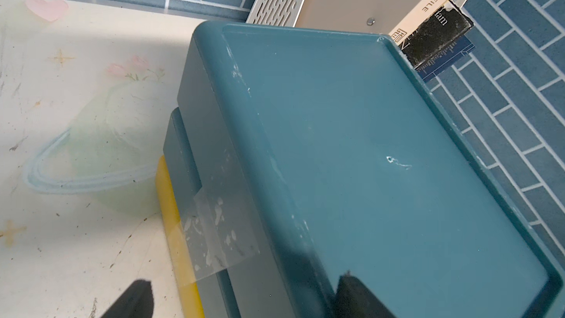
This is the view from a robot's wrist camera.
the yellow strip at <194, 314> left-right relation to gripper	left
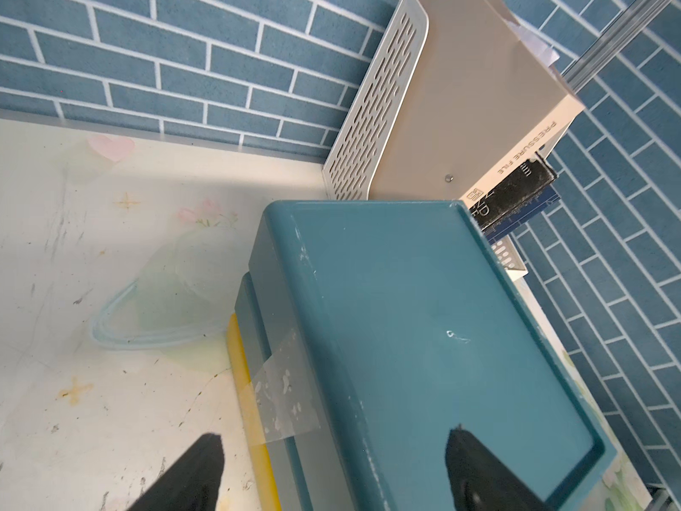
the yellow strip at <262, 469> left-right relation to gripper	left
